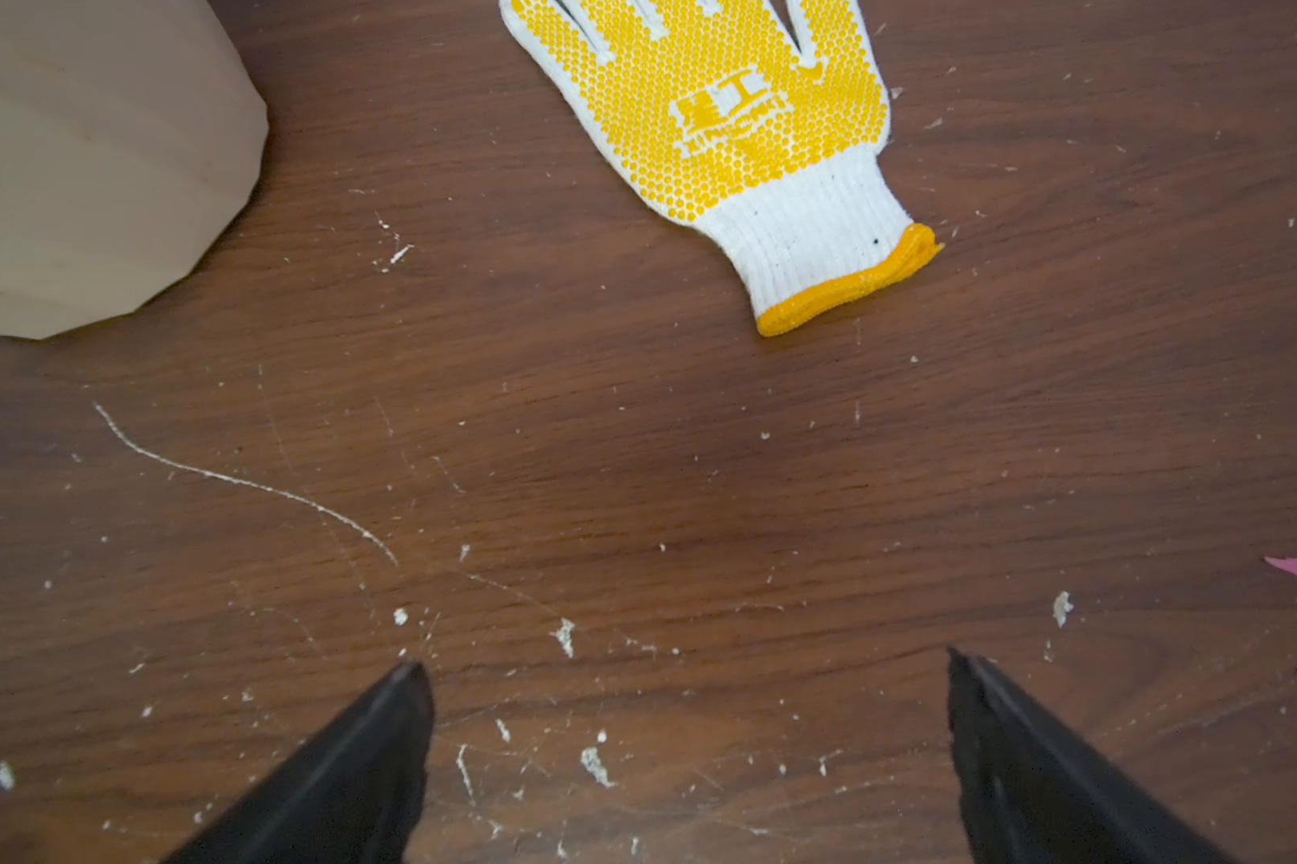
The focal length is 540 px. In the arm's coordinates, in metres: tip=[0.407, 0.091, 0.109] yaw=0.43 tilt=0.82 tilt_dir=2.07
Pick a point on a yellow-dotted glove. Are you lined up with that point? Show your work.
Yellow-dotted glove: at (735, 120)
Spot straight below the gripper: (695, 651)
Gap right in the picture ≈ 0.020 m
Gap up in the picture ≈ 0.192 m
Picture right, in the arm's axes = (cos(yaw), sin(yaw)) = (cos(0.43), sin(0.43)) = (0.909, 0.417)
Picture up, in the arm's axes = (-sin(yaw), cos(yaw)) = (-0.417, 0.909)
Move = gap right * picture right + gap up * picture up = 0.020 * (0.909, 0.417) + 0.192 * (-0.417, 0.909) = (-0.062, 0.183) m
Target = tip + move = (0.407, 0.091) + (-0.062, 0.183) = (0.345, 0.274) m
Distance to move = sqrt((-0.062)^2 + 0.183^2) = 0.193 m
Lined up (within 0.02 m)? 0.193 >= 0.02, so no
